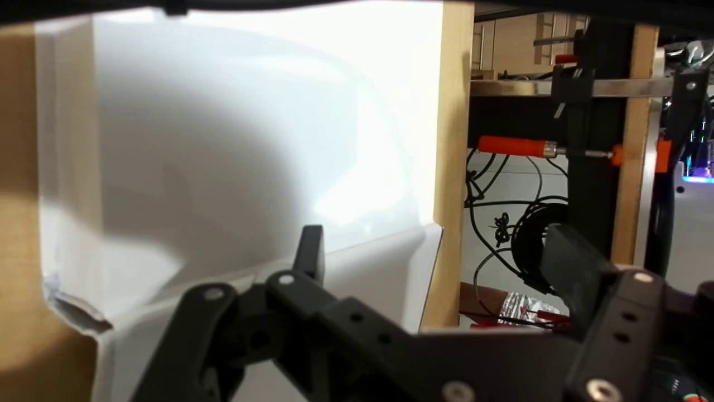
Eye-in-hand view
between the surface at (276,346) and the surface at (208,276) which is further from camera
surface at (208,276)
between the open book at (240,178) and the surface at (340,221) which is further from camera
surface at (340,221)
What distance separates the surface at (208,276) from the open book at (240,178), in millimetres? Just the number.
37
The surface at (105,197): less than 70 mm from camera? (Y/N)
N
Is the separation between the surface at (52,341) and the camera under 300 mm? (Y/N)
Y
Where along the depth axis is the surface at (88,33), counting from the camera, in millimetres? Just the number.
112
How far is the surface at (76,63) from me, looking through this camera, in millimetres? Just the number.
115
